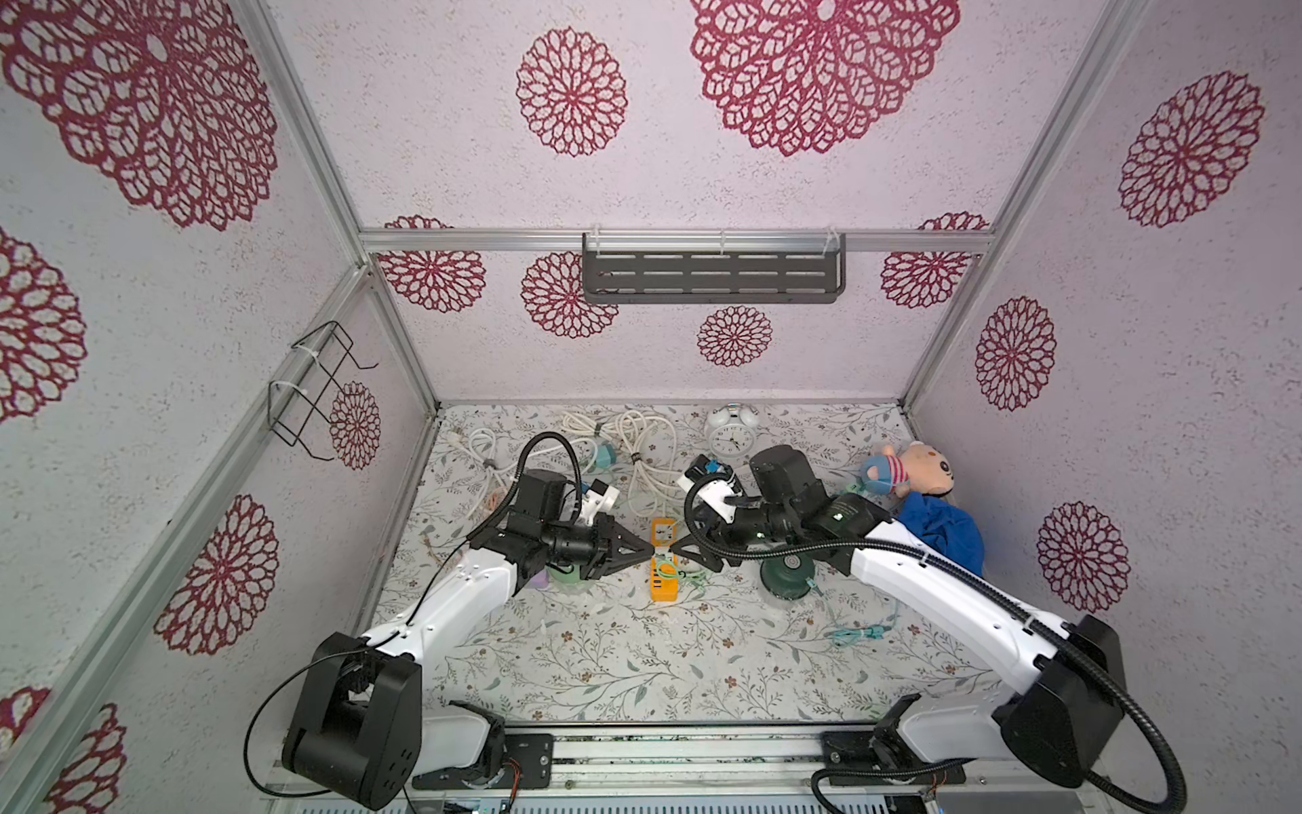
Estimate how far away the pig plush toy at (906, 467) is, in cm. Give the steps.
Physical size ~ 17.4 cm
Opposite edges: (860, 467), (951, 467)
Apparent size = 951 - 860 = 91 px
Focal length ~ 500 px
Depth = focal length * physical size / apparent size = 500 * 17.4 / 91 = 95.6 cm
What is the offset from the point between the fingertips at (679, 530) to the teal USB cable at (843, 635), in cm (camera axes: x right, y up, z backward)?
28.9, -19.9, -11.5
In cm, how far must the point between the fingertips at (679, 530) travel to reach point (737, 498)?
13.0
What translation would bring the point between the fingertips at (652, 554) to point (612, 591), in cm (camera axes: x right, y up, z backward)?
-7.3, -10.1, -16.2
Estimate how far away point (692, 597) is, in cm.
92.7
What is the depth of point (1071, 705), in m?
0.392
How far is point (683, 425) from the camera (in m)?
1.201
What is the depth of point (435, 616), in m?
0.494
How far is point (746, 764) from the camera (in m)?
0.766
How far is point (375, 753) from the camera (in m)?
0.410
